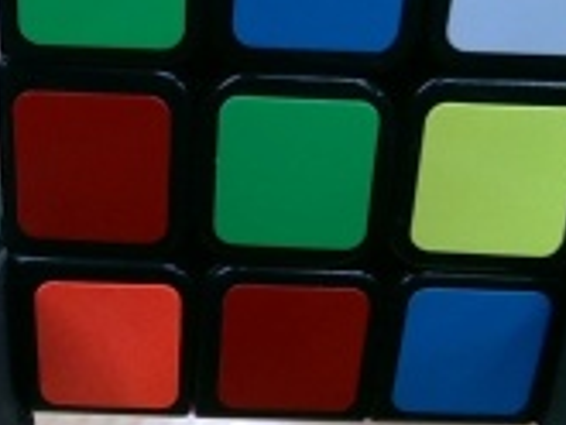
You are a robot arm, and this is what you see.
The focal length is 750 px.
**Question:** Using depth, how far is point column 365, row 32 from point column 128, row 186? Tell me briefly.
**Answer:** approx 1.2 inches

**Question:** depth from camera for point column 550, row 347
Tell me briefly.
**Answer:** Somewhere near 3.6 inches.

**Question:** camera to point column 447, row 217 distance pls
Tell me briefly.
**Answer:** Depth: 3.3 inches.

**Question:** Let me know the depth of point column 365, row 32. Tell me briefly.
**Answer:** Maybe 3.0 inches.

